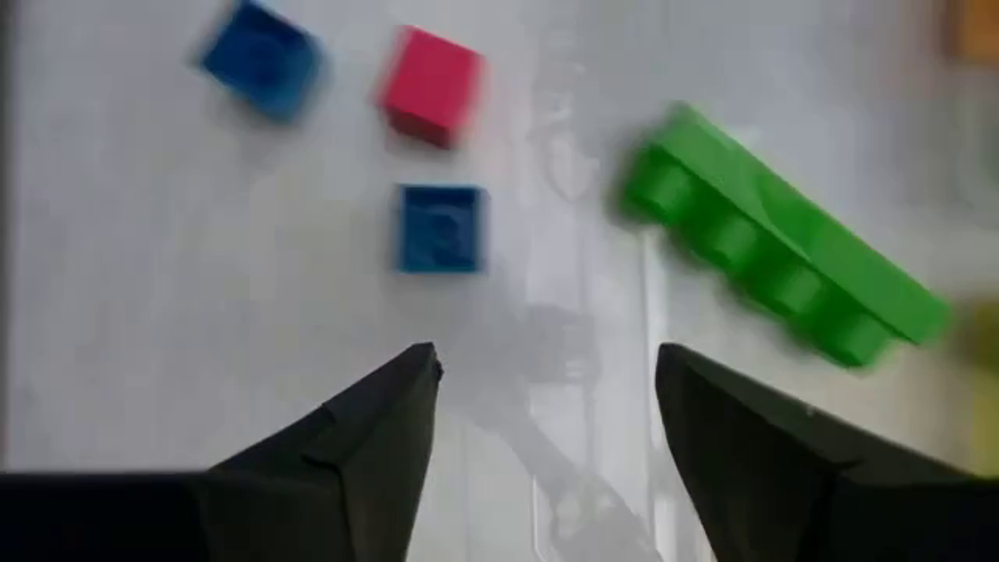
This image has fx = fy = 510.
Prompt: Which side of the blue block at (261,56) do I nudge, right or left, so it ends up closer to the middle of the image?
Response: left

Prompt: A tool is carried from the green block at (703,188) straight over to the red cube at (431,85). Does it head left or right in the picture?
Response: left

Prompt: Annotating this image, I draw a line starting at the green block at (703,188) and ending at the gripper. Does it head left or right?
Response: left

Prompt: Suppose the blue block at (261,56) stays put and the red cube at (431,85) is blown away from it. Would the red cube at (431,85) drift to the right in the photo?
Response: yes

